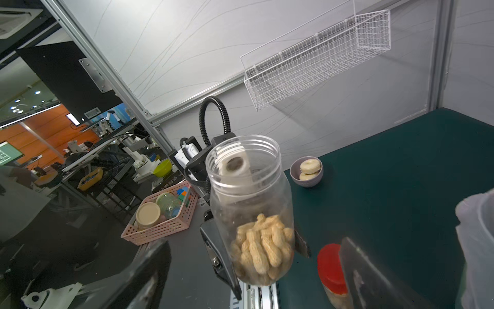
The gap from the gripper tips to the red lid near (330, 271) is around 11.6 inches.
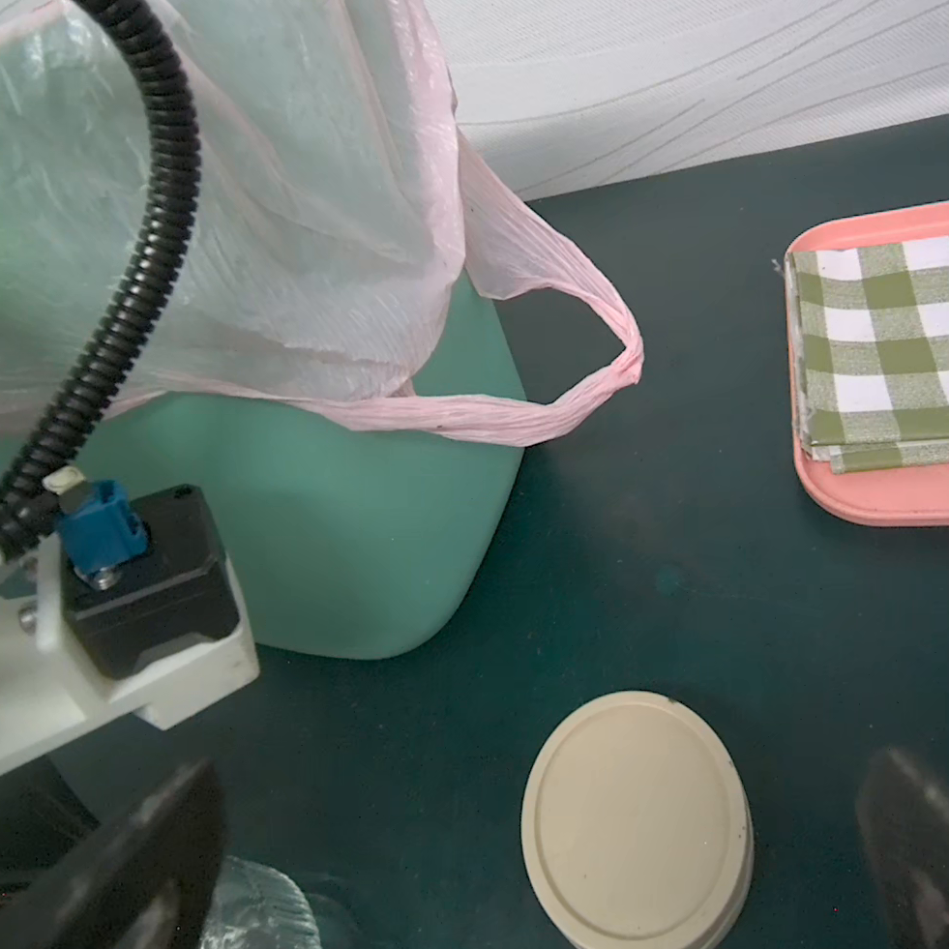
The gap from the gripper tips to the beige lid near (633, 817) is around 6.2 inches.
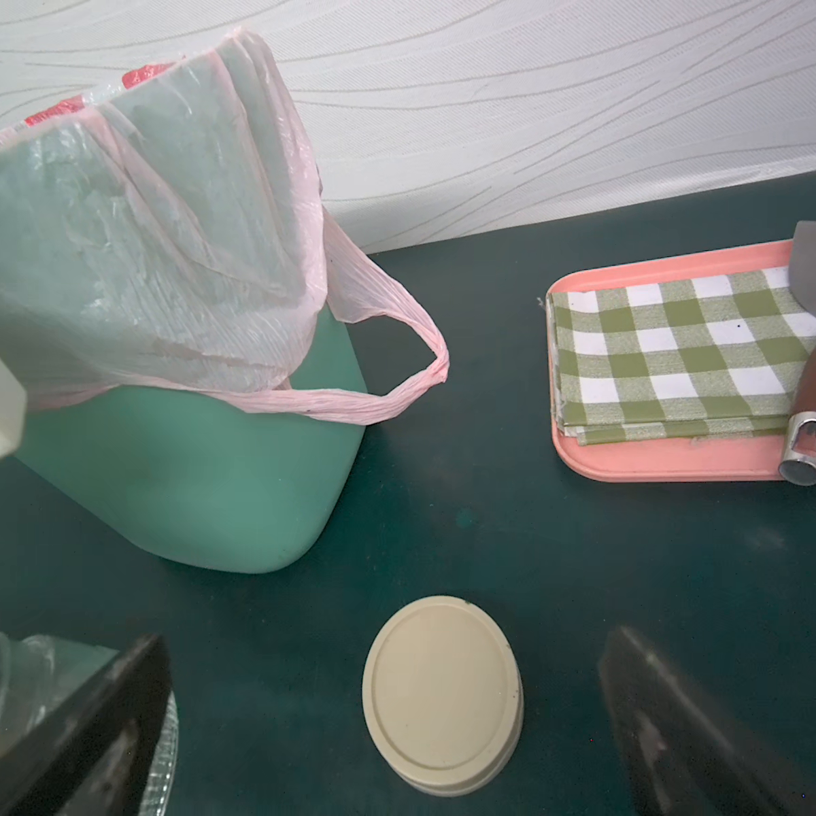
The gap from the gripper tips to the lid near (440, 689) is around 6.3 inches.
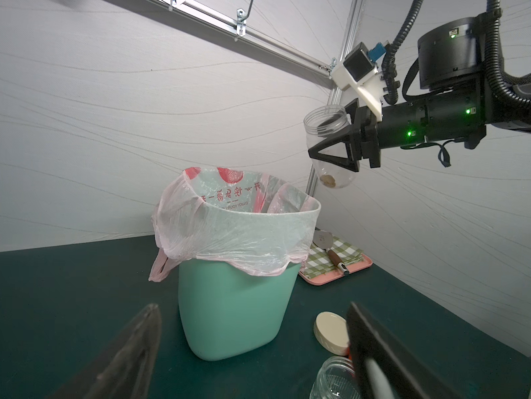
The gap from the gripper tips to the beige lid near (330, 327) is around 17.2 inches.
